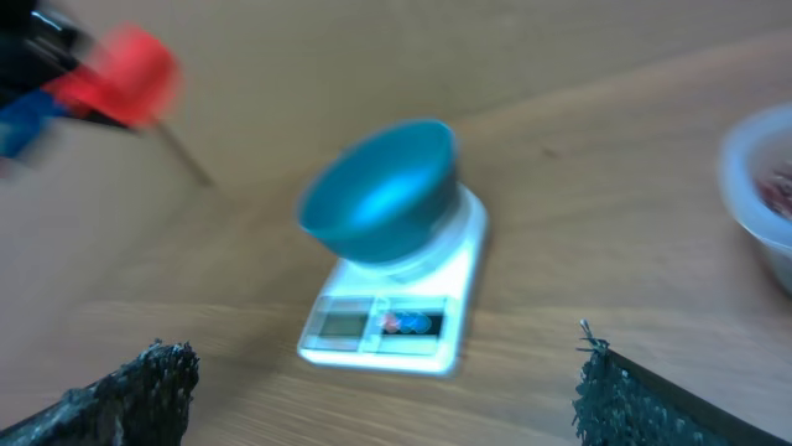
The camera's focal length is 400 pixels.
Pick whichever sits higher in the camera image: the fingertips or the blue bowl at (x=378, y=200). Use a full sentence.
The blue bowl at (x=378, y=200) is higher in the camera image.
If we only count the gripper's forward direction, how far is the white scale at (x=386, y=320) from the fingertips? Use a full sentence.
Projected onto the approach axis, the distance from the fingertips to the white scale at (x=386, y=320) comes to 20.9cm.
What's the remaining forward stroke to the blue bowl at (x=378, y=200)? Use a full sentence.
The approach-axis offset between the TCP and the blue bowl at (x=378, y=200) is 35.3cm.
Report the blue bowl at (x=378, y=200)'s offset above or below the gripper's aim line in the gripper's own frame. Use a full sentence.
The up/down offset of the blue bowl at (x=378, y=200) from the tool axis, in gripper coordinates, is 9.7cm down.
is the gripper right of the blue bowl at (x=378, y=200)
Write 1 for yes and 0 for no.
1
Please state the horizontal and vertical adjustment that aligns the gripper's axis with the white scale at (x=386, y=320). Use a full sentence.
The sideways and vertical offset from the gripper's axis to the white scale at (x=386, y=320) is 0.7cm left and 15.1cm down.
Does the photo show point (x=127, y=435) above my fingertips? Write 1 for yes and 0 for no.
0.
